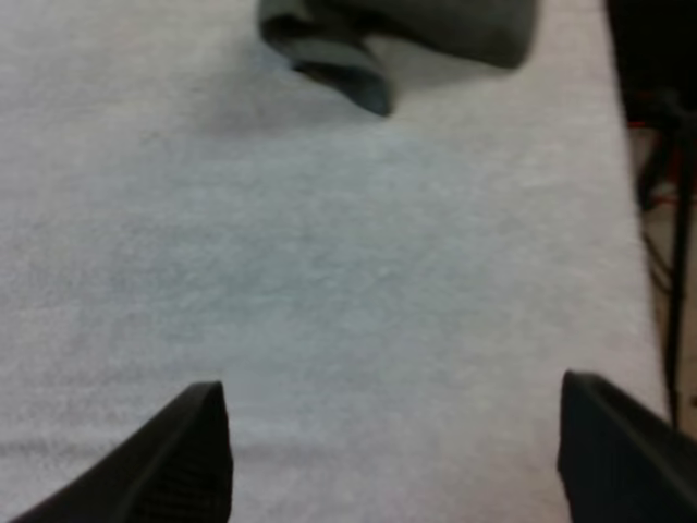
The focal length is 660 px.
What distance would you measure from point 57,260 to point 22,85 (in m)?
0.157

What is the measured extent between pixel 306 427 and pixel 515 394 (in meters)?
0.120

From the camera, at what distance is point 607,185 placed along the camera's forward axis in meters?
0.432

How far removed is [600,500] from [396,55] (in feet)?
1.410

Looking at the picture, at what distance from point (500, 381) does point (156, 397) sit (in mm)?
200

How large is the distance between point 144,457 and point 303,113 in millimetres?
406

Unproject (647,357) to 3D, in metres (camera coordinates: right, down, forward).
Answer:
(0.167, 0.049, 0.383)

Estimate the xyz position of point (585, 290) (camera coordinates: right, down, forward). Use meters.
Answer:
(0.138, 0.011, 0.402)

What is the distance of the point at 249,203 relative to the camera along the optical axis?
1.450ft

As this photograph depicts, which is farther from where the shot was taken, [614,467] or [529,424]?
[529,424]

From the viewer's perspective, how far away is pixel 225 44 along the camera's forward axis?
502 millimetres

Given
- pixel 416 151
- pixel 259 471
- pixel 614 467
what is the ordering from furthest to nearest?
pixel 416 151, pixel 259 471, pixel 614 467

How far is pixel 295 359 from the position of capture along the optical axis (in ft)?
1.293

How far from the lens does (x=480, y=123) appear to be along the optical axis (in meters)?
0.458

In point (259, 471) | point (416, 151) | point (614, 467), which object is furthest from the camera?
point (416, 151)

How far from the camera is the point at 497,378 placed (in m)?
0.383

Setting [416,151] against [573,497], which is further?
[416,151]

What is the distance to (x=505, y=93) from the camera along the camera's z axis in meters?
0.467

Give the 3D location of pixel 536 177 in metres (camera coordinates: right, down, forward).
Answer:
(0.118, -0.062, 0.437)

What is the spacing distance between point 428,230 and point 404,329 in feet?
0.228

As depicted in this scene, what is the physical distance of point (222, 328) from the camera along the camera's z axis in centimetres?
40.5

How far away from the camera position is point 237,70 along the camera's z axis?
491 millimetres

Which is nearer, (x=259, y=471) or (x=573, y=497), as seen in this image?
(x=573, y=497)
